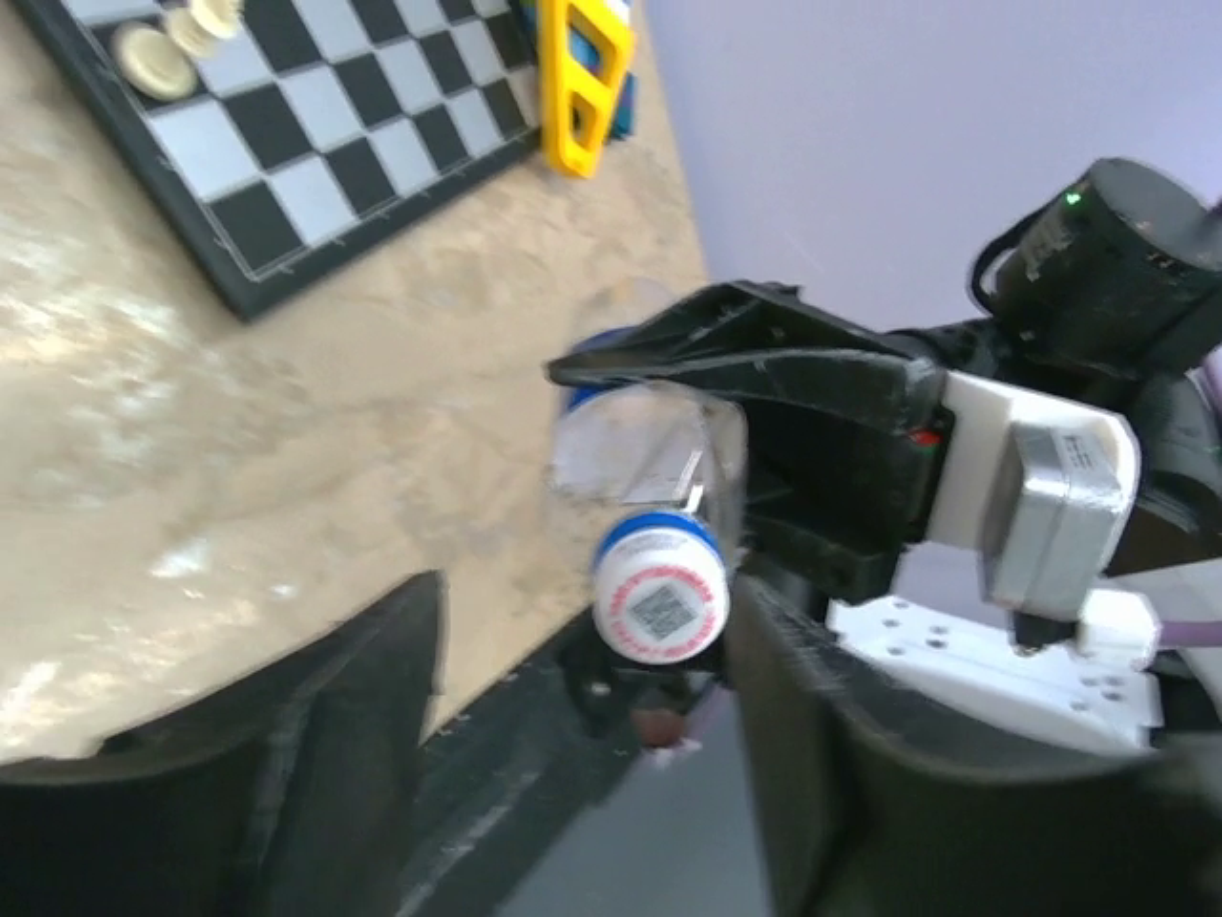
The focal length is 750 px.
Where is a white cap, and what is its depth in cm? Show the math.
Location: (659, 568)
Opposite edges: (657, 513), (664, 663)
Span in pixels = √((664 − 657)² + (663 − 513)²) = 150 px
Real span ≈ 3.4 cm
Depth = focal length × real span ÷ span in pixels = 750 × 3.4 ÷ 150 = 17.0 cm
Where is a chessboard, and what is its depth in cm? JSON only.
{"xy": [337, 123], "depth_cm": 37.2}
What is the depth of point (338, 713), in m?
0.088
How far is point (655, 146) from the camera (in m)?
0.685
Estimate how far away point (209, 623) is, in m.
0.315
